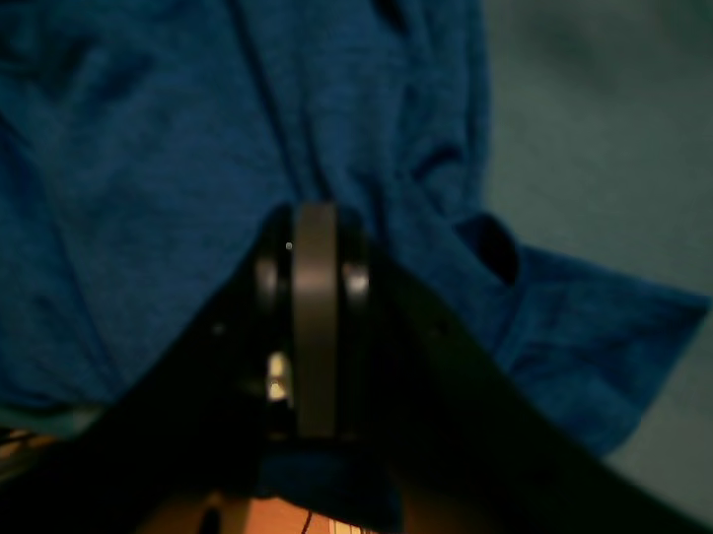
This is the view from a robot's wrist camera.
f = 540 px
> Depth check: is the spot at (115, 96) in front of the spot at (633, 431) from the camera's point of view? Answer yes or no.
no
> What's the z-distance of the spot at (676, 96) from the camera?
13.9cm
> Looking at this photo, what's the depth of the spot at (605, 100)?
14.5cm
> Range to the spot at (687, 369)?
13.7cm
